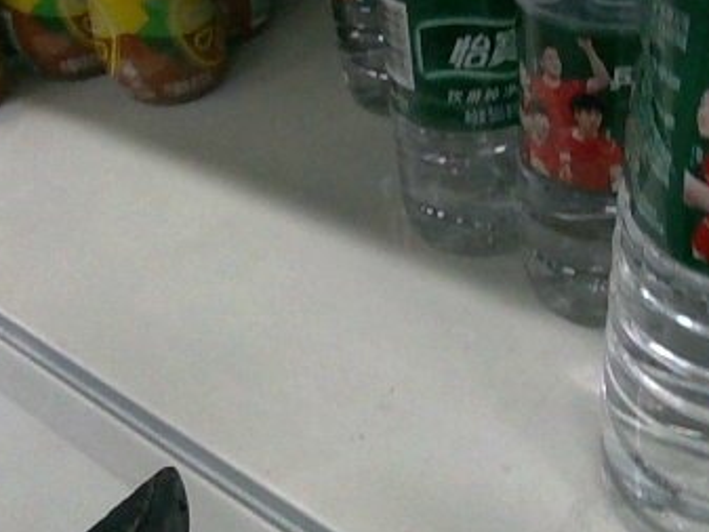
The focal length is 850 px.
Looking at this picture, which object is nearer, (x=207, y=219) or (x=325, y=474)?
(x=325, y=474)

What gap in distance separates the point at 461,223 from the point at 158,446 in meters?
0.135

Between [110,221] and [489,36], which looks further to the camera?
[110,221]

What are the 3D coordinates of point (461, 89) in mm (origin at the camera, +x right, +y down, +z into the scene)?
(36, -58, 279)

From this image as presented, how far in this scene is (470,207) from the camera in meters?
0.313

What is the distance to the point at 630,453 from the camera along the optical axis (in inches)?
7.98

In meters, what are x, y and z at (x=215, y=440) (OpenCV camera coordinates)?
(-0.045, 0.058, 0.282)

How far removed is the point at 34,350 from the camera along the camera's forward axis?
34.0 cm

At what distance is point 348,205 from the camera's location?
37.2 cm

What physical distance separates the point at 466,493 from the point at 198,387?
0.106 m

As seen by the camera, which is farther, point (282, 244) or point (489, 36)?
point (282, 244)

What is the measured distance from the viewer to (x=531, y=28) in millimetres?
234

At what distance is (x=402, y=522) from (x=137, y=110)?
0.979ft

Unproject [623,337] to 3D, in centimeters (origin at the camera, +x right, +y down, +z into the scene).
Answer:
(6.1, 1.6, 18.4)

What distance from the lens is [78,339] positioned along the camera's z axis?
1.091 feet

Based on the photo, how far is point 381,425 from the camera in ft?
0.899

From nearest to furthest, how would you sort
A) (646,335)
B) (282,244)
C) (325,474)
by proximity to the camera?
(646,335) < (325,474) < (282,244)

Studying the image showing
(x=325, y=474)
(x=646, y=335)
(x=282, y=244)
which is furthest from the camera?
(x=282, y=244)

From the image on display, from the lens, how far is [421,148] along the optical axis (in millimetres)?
305

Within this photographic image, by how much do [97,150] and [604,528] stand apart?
0.316 meters

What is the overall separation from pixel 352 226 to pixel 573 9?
0.162 metres

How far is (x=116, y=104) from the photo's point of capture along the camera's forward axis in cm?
47.4

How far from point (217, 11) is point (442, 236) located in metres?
0.201
